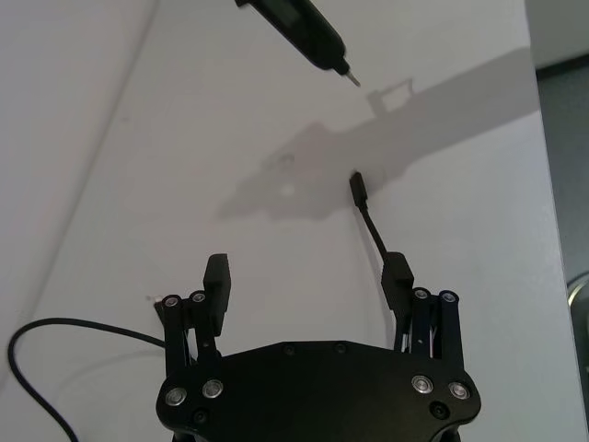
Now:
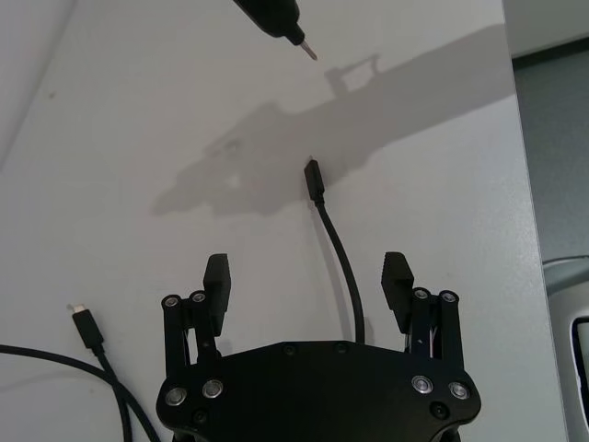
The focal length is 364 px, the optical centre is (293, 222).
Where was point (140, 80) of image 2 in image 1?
[201, 102]
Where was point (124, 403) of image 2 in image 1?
hidden
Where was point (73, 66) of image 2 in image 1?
[142, 90]
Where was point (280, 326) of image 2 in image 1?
[330, 313]
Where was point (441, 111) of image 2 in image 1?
[472, 129]
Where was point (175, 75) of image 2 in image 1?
[232, 98]
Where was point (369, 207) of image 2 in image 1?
[407, 214]
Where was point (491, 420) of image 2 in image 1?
[514, 394]
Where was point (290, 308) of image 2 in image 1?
[338, 298]
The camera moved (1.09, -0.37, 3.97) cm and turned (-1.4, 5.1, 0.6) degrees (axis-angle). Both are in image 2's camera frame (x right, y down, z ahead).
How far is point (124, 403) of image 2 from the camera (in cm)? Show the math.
Same point in image 1: hidden, so can't triangulate
Depth by eye ≈ 20.8 cm
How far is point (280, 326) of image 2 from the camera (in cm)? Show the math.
Same point in image 1: (330, 313)
Lens distortion: small
Without the rotation = (330, 313) rotated by (1.4, -5.1, -0.6) degrees = (298, 303)
Disparity in y = 303 − 326 = -23 px
Pixels from centre = 303 − 222 = 81 px
Depth = (focal length × move down − pixels from centre × move ahead) ÷ disparity = (364 × (-0.37) − 81 × 3.97) ÷ (-23) = (-134.68 − 321.57) ÷ (-23) = -456.25 ÷ (-23) = 19.8 cm
